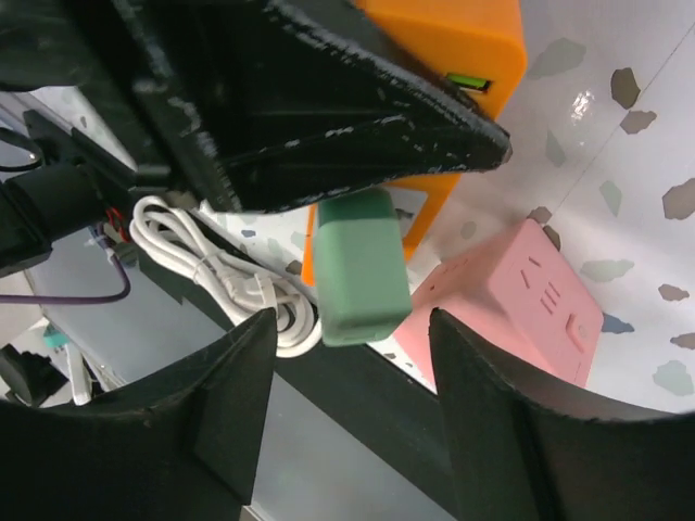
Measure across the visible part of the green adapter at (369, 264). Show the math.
Real span ≈ 3.1 cm
Edge pixels: (314, 273), (404, 260)
Span in the image = sqrt((404 - 314)^2 + (273 - 260)^2) = 91 px
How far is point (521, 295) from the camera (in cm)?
16.0
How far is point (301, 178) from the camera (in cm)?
12.3
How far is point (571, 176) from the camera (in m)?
0.172
